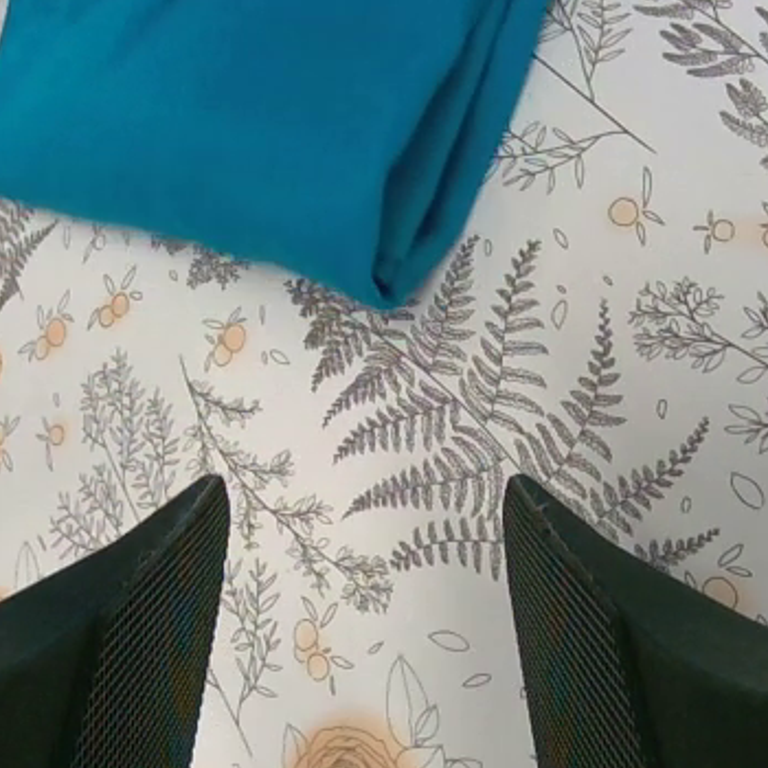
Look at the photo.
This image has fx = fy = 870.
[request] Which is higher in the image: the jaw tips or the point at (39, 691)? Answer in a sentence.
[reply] In the image, the jaw tips appear higher than the point at (39, 691).
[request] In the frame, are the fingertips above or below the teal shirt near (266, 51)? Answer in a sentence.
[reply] In the frame, the fingertips are below the teal shirt near (266, 51).
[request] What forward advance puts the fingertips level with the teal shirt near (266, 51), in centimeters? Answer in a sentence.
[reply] The forward offset of the teal shirt near (266, 51) from the gripper's fingertips along the tool axis is 17.9 centimeters.
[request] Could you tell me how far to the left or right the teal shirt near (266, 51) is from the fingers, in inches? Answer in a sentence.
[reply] With respect to the gripper tips, the lateral displacement of the teal shirt near (266, 51) is 1.3 inches left.
